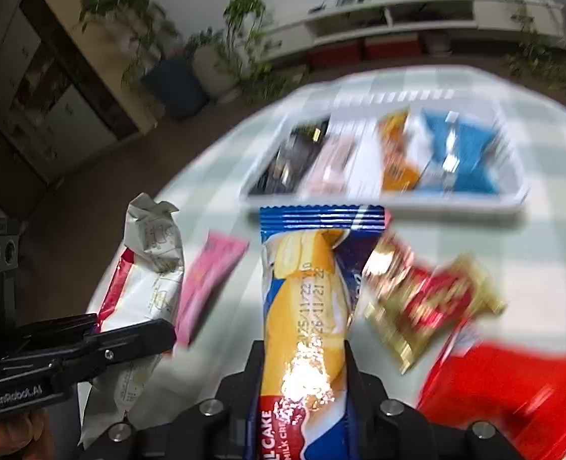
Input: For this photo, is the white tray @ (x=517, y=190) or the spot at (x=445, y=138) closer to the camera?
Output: the white tray @ (x=517, y=190)
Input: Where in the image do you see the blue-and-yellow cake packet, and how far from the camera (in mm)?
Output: (x=306, y=326), 85 millimeters
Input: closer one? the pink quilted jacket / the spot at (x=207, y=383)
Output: The camera can't see the pink quilted jacket from here.
